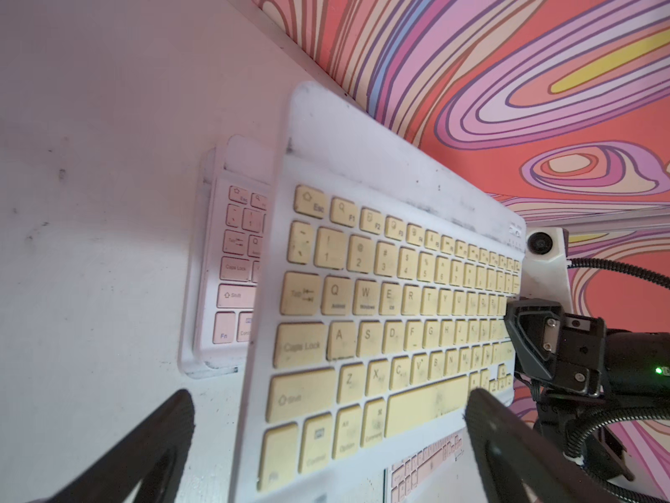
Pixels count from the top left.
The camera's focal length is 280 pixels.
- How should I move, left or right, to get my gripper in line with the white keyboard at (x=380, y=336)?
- right
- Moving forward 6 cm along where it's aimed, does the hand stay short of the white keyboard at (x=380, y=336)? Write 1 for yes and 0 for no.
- 0
